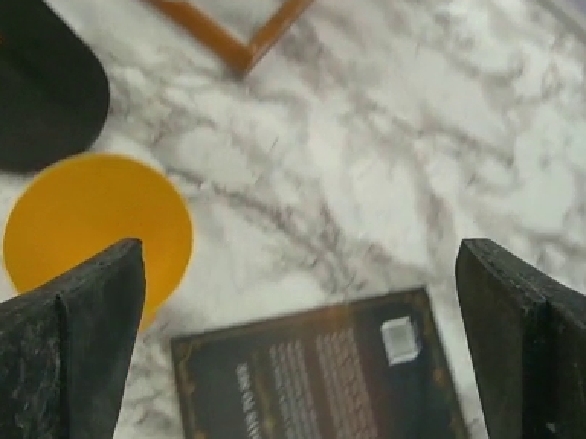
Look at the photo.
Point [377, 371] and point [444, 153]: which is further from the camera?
Point [444, 153]
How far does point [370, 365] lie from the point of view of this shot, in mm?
464 mm
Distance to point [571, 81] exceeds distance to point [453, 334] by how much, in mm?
107 mm
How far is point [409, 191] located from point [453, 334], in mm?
126 mm
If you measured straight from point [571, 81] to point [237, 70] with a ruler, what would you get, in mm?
356 mm
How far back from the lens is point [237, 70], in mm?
495 mm
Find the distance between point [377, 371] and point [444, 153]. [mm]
205 mm
